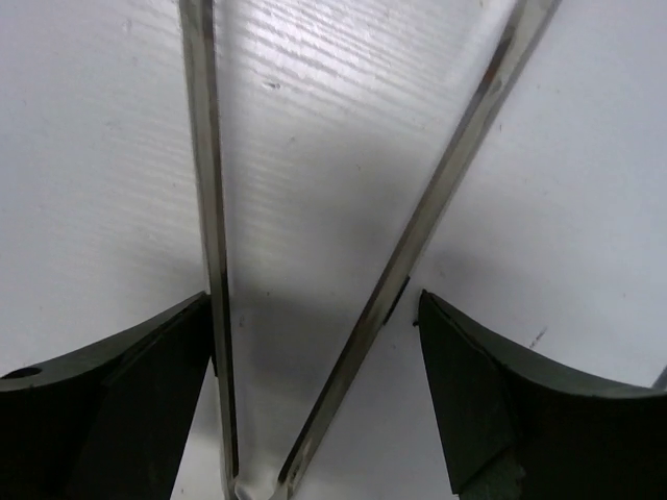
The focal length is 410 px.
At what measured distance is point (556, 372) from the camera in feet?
0.255

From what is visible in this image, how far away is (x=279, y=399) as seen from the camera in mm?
160

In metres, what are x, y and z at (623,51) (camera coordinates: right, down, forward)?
(0.088, -0.062, 0.123)

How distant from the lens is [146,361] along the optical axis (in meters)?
0.093

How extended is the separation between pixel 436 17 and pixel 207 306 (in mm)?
116

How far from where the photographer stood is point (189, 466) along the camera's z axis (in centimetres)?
17.0

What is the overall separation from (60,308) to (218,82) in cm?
10.0

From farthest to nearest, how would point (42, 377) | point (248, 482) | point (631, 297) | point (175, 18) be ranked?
point (248, 482)
point (631, 297)
point (175, 18)
point (42, 377)

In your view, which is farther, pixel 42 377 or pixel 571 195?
pixel 571 195

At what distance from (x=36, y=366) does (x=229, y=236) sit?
71 millimetres

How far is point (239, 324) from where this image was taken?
15.1 centimetres

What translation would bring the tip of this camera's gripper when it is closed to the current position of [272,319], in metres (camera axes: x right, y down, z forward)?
(-0.016, 0.007, 0.001)

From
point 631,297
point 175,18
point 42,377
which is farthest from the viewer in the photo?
point 631,297

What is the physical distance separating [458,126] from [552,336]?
0.287 ft

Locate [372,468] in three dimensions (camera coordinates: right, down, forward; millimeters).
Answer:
(16, 90, 173)

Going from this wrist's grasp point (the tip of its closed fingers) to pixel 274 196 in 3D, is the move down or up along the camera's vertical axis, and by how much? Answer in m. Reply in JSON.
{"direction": "up", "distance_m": 0.037}

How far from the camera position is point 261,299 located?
0.486ft

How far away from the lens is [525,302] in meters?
0.149

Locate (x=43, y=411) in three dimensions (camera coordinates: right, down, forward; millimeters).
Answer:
(-43, 23, 60)

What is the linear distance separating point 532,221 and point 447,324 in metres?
0.055

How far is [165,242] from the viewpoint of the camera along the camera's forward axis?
142 mm

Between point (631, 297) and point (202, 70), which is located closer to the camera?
point (202, 70)

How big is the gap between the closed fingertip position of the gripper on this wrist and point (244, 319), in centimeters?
2.7

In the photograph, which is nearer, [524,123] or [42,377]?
[42,377]

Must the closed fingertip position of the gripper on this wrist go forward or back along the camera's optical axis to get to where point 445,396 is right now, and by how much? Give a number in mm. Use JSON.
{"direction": "back", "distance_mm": 37}

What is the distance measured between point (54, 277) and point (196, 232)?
2.17 inches

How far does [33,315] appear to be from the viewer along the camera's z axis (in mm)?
149
